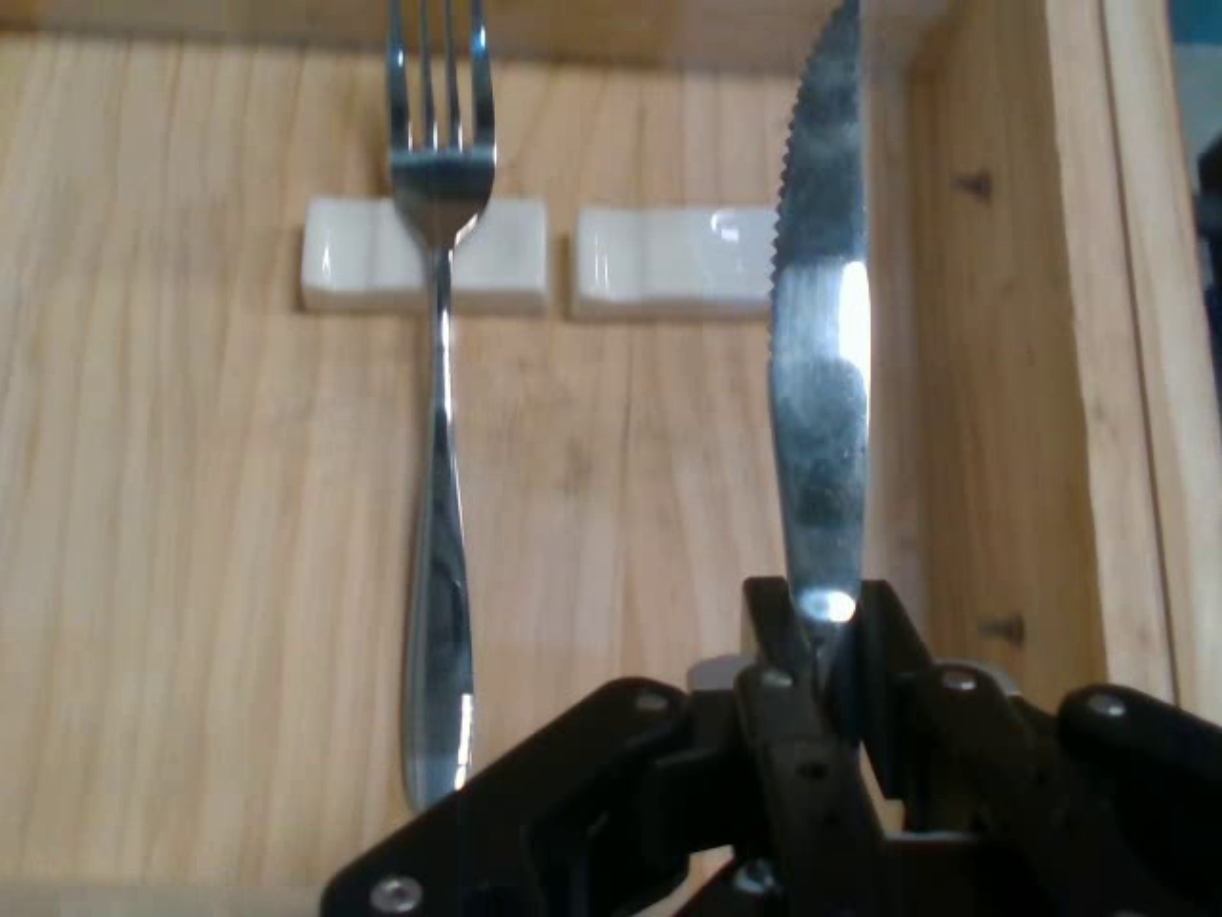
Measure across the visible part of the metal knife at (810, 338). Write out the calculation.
True size ≈ 1.4 cm
Endpoints: (772, 338), (869, 338)
Apparent size = 869 − 772 = 97 px
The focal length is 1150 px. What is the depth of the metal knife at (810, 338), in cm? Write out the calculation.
Depth = focal length × true size ÷ apparent size = 1150 × 1.4 ÷ 97 = 16.6 cm
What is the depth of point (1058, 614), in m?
0.275
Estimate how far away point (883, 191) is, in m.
0.383
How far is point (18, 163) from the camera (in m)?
0.369
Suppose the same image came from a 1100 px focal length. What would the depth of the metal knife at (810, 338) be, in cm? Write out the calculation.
Depth = focal length × true size ÷ apparent size = 1100 × 1.4 ÷ 97 = 15.9 cm
